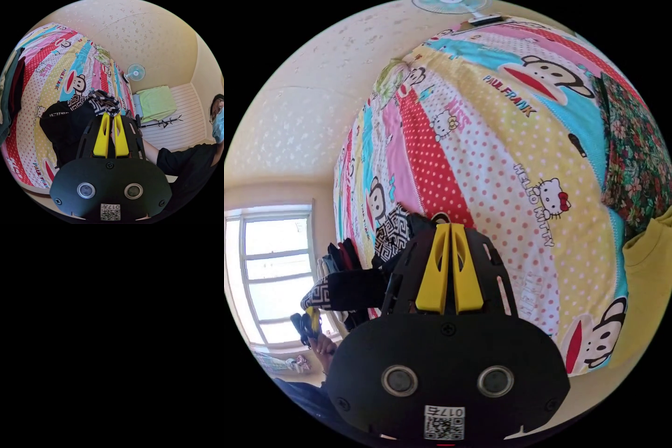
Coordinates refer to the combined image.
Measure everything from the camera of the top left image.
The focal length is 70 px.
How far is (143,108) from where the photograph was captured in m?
1.944

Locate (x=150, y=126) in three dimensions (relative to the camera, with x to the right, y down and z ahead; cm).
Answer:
(133.2, 42.4, 205.9)

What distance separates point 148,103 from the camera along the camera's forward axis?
6.192 ft

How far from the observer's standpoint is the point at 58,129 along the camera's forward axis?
225mm

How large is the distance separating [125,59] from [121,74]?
13.26 inches

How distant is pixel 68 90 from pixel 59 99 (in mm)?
86

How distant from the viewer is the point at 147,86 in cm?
190.7

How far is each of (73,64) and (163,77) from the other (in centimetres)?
222.4

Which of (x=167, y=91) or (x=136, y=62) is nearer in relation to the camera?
(x=136, y=62)

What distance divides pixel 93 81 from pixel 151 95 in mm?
2002

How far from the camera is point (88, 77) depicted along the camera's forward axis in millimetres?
490

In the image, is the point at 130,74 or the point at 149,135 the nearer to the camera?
the point at 130,74

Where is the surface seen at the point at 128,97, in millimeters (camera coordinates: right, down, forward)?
(266, -292, 1101)

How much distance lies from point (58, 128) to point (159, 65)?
2.027 metres

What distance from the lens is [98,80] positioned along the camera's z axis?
0.591 metres

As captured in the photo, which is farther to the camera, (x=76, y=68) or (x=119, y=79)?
(x=119, y=79)

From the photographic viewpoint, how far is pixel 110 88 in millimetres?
707

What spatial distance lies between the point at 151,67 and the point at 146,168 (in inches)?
73.68

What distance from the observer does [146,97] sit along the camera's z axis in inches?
76.37

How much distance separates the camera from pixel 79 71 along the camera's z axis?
1.339ft

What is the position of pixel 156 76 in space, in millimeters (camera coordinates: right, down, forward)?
(1226, -1068, 1433)

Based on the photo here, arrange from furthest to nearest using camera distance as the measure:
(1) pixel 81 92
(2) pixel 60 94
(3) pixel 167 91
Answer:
(3) pixel 167 91
(1) pixel 81 92
(2) pixel 60 94

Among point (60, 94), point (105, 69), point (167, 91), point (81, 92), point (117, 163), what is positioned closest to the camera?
point (117, 163)
